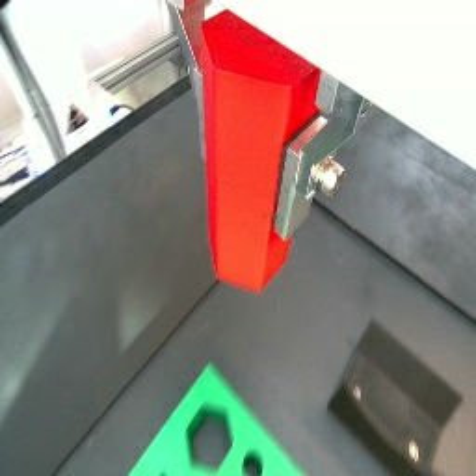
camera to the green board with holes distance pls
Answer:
about 31.3 centimetres
